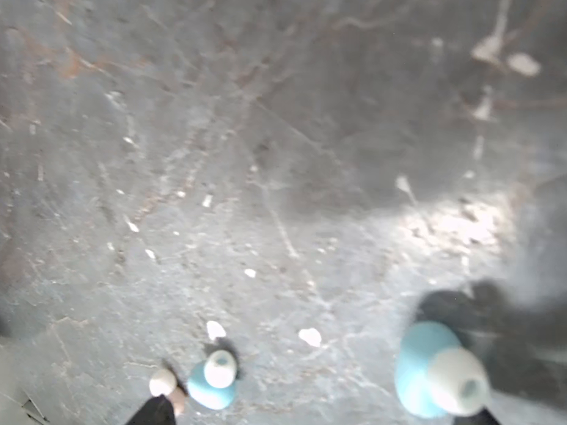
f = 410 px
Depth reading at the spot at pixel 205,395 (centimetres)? 17.1
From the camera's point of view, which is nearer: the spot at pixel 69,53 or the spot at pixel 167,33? spot at pixel 167,33
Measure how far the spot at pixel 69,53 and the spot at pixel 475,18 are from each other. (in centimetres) 12.8
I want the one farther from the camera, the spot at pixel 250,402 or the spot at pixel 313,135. spot at pixel 250,402
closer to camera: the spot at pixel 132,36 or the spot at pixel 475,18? spot at pixel 475,18
